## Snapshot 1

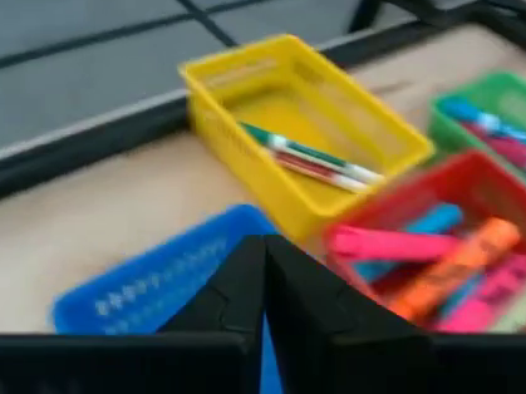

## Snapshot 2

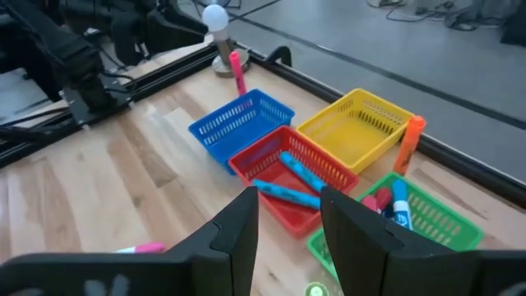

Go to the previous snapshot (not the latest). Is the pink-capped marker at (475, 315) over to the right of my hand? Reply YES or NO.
YES
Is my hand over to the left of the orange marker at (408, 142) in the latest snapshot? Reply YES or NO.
YES
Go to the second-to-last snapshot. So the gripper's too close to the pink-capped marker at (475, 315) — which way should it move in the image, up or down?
up
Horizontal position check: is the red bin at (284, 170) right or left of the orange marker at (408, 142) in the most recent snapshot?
left
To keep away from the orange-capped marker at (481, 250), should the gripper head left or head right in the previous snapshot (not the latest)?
left
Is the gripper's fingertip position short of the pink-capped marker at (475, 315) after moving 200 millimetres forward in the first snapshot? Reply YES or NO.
NO
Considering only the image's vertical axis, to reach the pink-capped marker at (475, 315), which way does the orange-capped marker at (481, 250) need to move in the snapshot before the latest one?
down
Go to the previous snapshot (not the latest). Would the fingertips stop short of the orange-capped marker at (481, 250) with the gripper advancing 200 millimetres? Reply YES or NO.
NO
